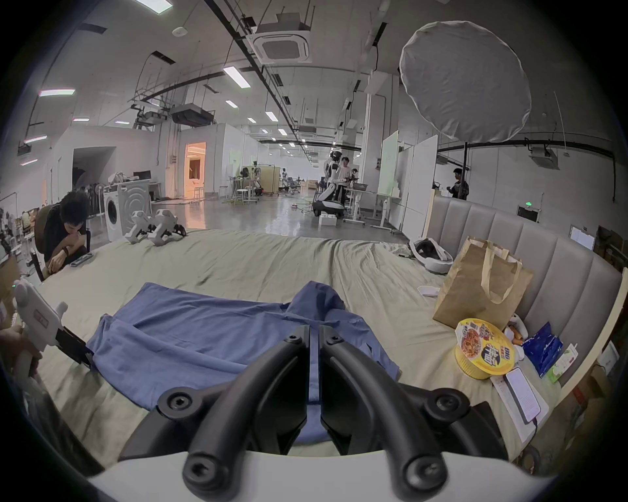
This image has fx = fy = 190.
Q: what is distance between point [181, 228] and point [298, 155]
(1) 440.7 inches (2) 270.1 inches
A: (2) 270.1 inches
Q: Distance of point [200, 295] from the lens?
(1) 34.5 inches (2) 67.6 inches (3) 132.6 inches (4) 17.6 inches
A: (4) 17.6 inches
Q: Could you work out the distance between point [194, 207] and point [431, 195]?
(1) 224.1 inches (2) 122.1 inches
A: (1) 224.1 inches
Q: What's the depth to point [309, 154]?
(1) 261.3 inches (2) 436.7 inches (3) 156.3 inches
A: (1) 261.3 inches
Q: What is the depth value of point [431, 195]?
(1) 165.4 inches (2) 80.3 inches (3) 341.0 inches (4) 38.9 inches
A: (4) 38.9 inches
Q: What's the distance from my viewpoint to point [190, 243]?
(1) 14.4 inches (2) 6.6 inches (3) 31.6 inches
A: (3) 31.6 inches
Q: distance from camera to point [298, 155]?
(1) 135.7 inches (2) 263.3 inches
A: (2) 263.3 inches
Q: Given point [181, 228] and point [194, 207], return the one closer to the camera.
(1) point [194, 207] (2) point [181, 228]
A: (2) point [181, 228]
